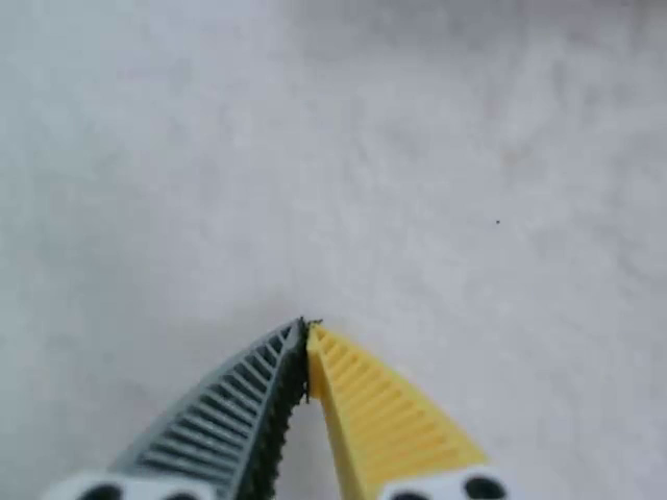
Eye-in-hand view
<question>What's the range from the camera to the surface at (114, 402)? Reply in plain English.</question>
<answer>The surface at (114, 402) is at a depth of 15.8 cm.</answer>
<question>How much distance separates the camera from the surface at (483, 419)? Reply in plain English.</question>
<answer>The surface at (483, 419) appears at a camera distance of 13.6 cm.</answer>
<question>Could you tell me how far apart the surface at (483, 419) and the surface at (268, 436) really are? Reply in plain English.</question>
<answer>The surface at (483, 419) and the surface at (268, 436) are 7.1 cm apart.</answer>
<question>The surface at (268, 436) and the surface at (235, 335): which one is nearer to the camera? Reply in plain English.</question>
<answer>Checking the surface at (268, 436) against the surface at (235, 335), the one with less depth is the surface at (268, 436).</answer>
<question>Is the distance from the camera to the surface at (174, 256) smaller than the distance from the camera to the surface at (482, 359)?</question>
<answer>Nope</answer>
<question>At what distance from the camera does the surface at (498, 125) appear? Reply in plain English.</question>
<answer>The surface at (498, 125) appears at a camera distance of 15.0 cm.</answer>
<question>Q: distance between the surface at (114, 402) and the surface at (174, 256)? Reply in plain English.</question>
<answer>Straight-line distance, the surface at (114, 402) to the surface at (174, 256): 5.2 cm.</answer>
